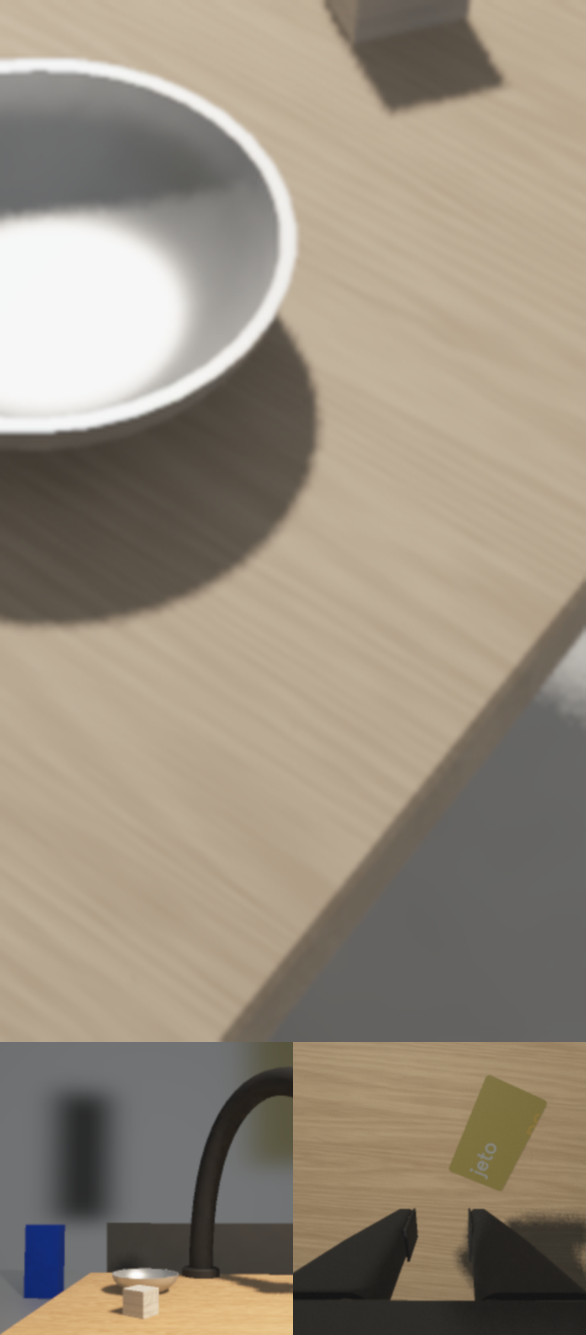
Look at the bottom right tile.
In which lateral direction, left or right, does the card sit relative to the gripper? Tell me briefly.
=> In the photo, the card is found to the right of the gripper.
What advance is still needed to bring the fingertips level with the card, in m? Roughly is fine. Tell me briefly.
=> For the fingertips to be even with the card, the arm must advance 0.09 metres.
